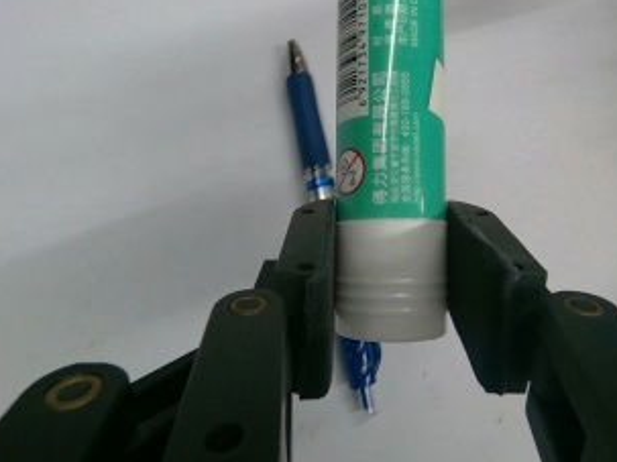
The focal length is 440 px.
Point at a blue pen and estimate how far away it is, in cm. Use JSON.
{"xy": [361, 351], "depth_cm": 16.8}
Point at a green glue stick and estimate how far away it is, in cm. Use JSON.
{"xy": [391, 206], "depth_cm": 9.2}
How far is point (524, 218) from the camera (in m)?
0.215
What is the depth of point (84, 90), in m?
0.157
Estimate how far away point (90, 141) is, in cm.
15.5
